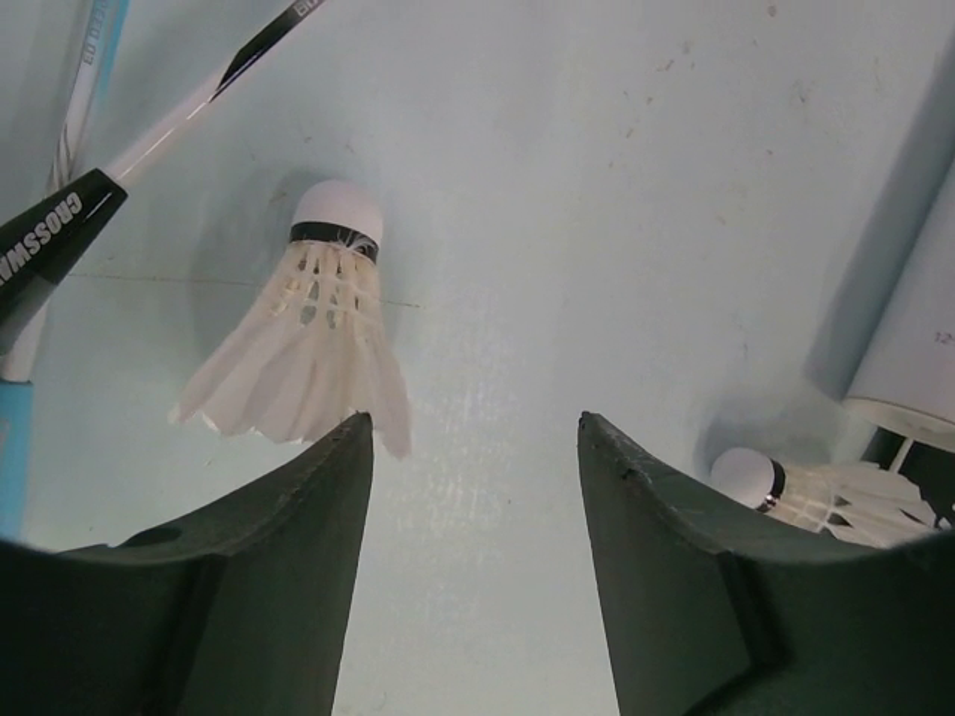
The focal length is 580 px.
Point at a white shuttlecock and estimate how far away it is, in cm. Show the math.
Position in the image: (306, 361)
Edges: (289, 440), (320, 184)
Size in pixels = √((320 - 289)² + (440 - 184)²) = 258 px
Physical size ≈ 7.7 cm
Distance from the camera = focal length × physical size / size in pixels = 580 × 7.7 / 258 = 17.3 cm
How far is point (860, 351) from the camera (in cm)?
28.8
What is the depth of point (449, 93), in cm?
19.6
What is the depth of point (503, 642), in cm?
24.0
